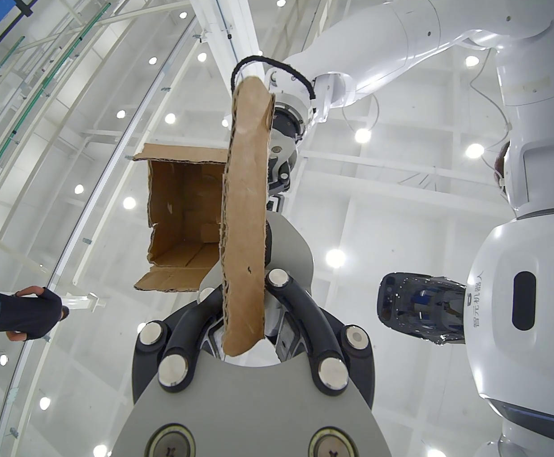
Is pixel (443, 36) or pixel (338, 270) the nearer one?
A: pixel (443, 36) B: pixel (338, 270)
-> A
What's the range from the camera to pixel (90, 441)?
A: 11.91 m B: 3.39 m C: 6.36 m D: 22.33 m
-> B
Camera-to-pixel (78, 372) range?
A: 3.64 m B: 2.59 m
-> A
